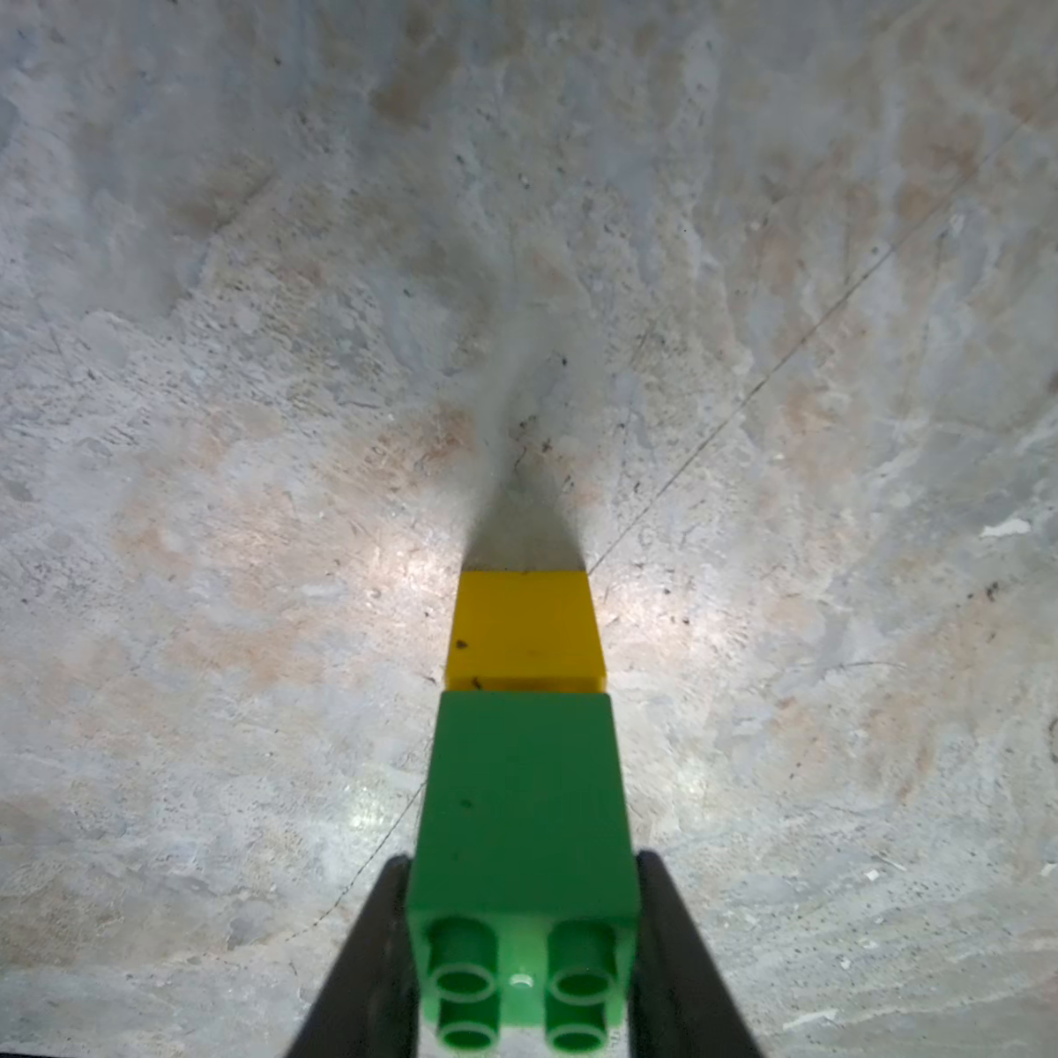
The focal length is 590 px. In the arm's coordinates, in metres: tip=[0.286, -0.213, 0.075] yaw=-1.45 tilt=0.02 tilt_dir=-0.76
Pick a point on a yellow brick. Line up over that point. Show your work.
Yellow brick: pixel (525, 626)
Going straight down, the gripper lands at: (523, 877)
Gap right in the picture ≈ 0.001 m
Gap up in the picture ≈ 0.014 m
Picture right, in the arm's axes = (cos(yaw), sin(yaw)) = (cos(-1.45), sin(-1.45)) = (0.121, -0.993)
Picture up, in the arm's axes = (-sin(yaw), cos(yaw)) = (0.993, 0.121)
Move = gap right × picture right + gap up × picture up = 0.001 × (0.121, -0.993) + 0.014 × (0.993, 0.121) = (0.014, 0.001) m
Goal = tip + move = (0.286, -0.213) + (0.014, 0.001) = (0.300, -0.212) m
Distance to move = √(0.014² + 0.001²) = 0.014 m
Lined up before the move (within 0.02 m)? 0.014 < 0.02, so yes
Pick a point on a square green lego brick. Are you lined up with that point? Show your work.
Square green lego brick: pixel (525, 879)
Going straight down, the gripper lands at: (523, 877)
Gap right in the picture ≈ 0.000 m
Gap up in the picture ≈ 0.012 m
Picture right, in the arm's axes = (cos(yaw), sin(yaw)) = (cos(-1.45), sin(-1.45)) = (0.121, -0.993)
Picture up, in the arm's axes = (-sin(yaw), cos(yaw)) = (0.993, 0.121)
Move = gap right × picture right + gap up × picture up = 0.000 × (0.121, -0.993) + 0.012 × (0.993, 0.121) = (0.012, 0.001) m
Goal = tip + move = (0.286, -0.213) + (0.012, 0.001) = (0.298, -0.212) m
Distance to move = √(0.012² + 0.001²) = 0.012 m
Lined up (within 0.02 m)? 0.012 < 0.02, so yes
